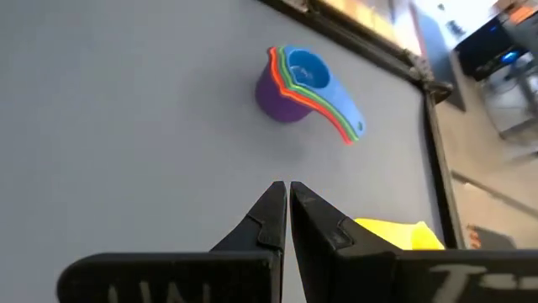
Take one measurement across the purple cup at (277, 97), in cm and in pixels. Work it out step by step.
Physical size: about 7.0 cm
Opposite edges: (260, 76), (295, 121)
Size in pixels = sqrt((295 - 260)^2 + (121 - 76)^2) = 57 px
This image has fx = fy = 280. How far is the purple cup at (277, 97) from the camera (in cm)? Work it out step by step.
Depth = focal length * physical size / size in pixels = 280 * 7.0 / 57 = 34.4 cm
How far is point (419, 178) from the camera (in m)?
0.43
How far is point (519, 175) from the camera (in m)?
2.43
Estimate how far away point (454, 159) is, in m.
2.08
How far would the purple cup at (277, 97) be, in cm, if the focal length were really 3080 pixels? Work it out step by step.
Depth = focal length * physical size / size in pixels = 3080 * 7.0 / 57 = 378.2 cm
